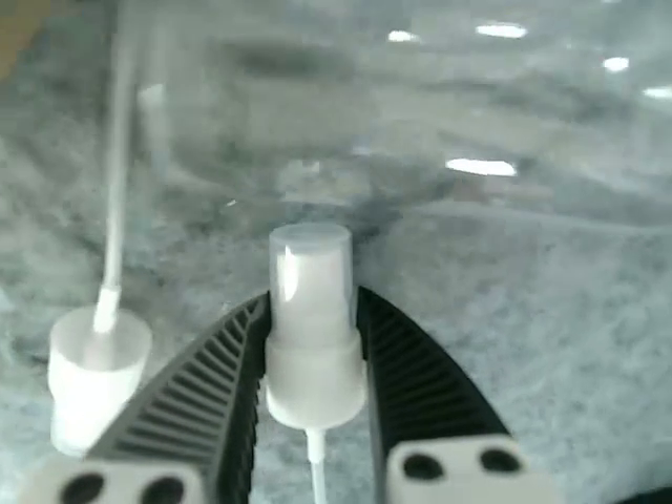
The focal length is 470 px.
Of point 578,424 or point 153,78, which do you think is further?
point 578,424

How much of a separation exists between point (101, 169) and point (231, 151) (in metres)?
0.029

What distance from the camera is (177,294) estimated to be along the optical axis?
4.91 inches

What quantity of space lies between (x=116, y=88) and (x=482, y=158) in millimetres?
77

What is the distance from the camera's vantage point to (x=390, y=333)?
0.355ft

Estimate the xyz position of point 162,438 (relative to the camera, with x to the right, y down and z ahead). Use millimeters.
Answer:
(-30, 31, 82)

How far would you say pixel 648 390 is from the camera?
0.151 meters

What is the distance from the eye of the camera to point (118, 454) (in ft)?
0.260

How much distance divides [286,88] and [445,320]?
0.075 meters

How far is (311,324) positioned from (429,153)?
46mm

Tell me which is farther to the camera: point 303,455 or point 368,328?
point 303,455

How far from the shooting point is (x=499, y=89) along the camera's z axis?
0.096 meters

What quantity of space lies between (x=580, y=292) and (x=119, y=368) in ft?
0.396

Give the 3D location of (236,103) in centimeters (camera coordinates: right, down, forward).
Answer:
(-2.0, -3.1, 9.6)

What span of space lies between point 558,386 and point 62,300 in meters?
0.147

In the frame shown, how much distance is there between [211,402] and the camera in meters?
0.091

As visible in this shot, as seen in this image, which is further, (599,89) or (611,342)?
(611,342)

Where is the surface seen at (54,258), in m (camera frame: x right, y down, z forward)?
(-0.070, 0.000, 0.118)

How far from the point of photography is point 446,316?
0.430 ft

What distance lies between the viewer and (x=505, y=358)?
0.141 m

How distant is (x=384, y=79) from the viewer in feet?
0.308
